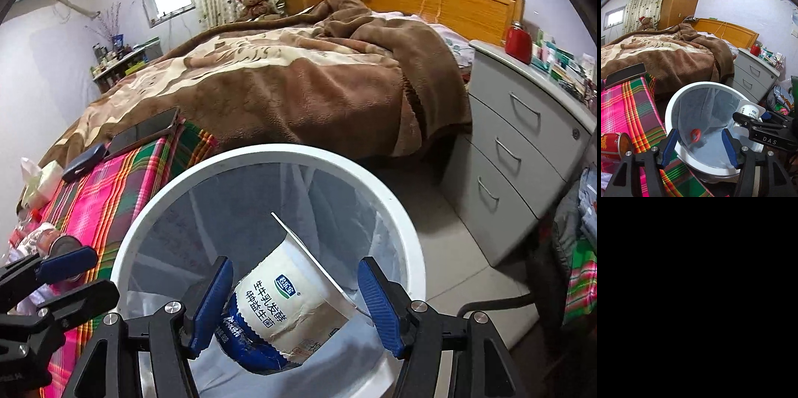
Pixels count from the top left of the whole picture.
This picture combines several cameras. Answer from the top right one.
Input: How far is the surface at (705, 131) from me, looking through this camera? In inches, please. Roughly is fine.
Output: 13 inches.
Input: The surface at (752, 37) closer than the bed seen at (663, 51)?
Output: No.
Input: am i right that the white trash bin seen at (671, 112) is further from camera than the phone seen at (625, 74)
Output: No.
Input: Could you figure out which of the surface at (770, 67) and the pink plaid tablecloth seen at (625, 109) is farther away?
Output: The surface at (770, 67).
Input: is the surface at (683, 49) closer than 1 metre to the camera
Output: Yes.
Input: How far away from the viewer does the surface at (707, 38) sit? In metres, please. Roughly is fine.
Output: 0.74 metres.
